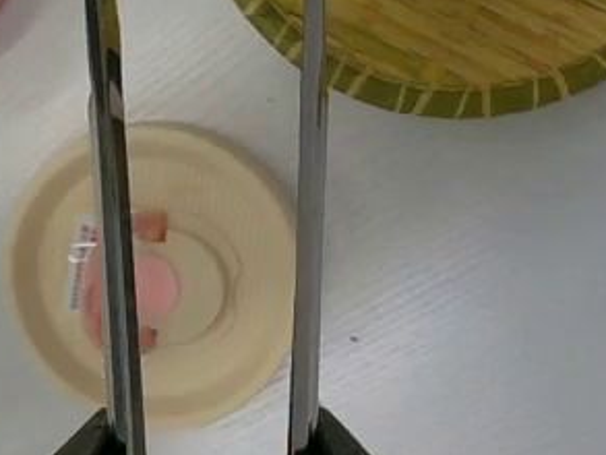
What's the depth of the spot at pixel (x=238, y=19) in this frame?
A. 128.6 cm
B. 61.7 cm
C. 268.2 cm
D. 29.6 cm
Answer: D
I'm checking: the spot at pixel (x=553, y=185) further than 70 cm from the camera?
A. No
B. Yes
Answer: A
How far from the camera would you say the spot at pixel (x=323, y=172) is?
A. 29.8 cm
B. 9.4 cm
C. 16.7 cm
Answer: A
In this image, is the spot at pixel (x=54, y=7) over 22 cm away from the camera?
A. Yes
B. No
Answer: A
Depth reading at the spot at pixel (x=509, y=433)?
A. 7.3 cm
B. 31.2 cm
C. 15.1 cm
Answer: B
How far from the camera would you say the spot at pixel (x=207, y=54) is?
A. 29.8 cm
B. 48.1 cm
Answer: A
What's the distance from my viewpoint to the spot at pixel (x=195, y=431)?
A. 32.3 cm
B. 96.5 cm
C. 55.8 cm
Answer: A
